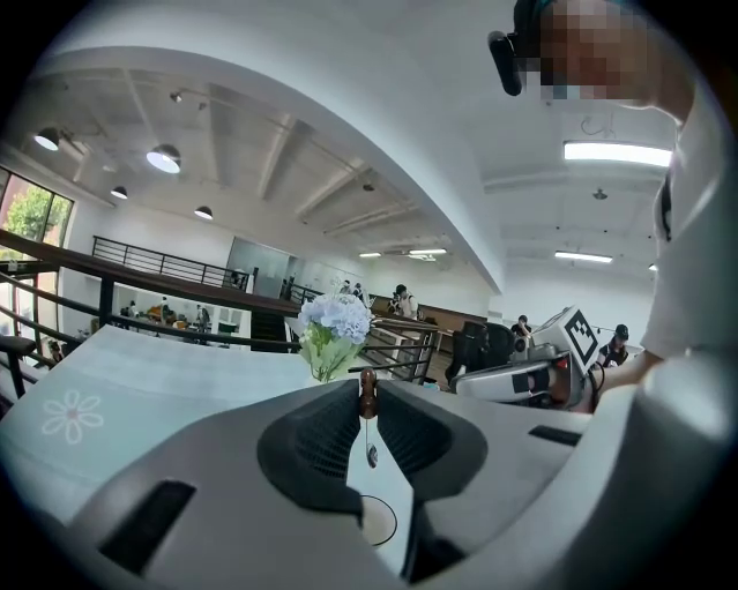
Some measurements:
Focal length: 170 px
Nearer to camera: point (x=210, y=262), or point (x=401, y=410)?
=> Point (x=401, y=410)
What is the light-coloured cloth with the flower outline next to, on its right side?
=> It is next to a bunch of pale blue flowers with green leaves.
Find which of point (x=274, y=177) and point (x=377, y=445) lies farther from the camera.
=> Point (x=274, y=177)
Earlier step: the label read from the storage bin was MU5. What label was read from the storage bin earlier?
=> MU5
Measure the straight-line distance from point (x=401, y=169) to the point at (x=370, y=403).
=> 1.59 meters
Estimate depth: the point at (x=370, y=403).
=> 0.10 meters
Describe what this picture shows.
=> A fisheye view over gripper jaws pinching a small brown object, with a table in front and a large white room with railings, lights and several people beyond.
